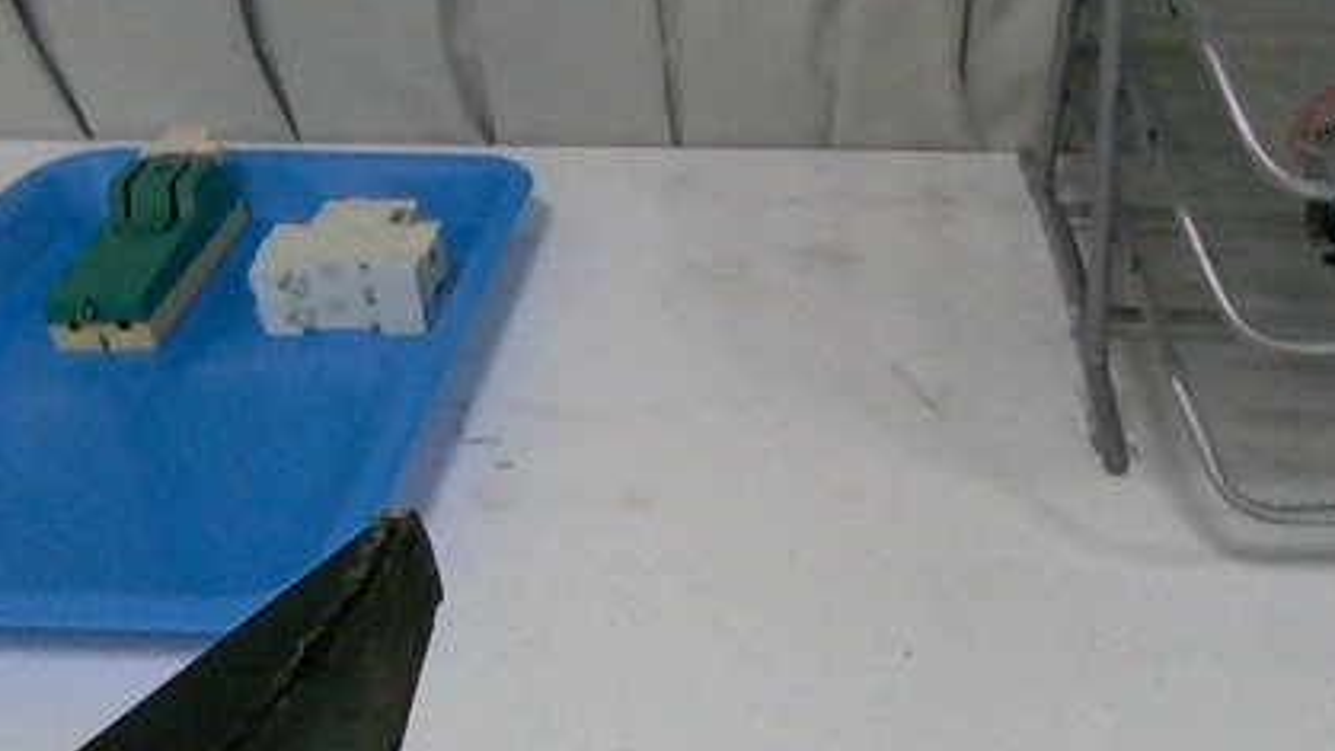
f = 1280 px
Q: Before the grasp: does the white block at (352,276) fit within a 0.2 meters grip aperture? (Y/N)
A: Y.
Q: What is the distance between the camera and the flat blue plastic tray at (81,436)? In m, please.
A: Roughly 0.516 meters.
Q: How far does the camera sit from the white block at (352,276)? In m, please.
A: Roughly 0.565 meters.
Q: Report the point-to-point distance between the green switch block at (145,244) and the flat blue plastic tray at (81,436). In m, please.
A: Roughly 0.109 meters.
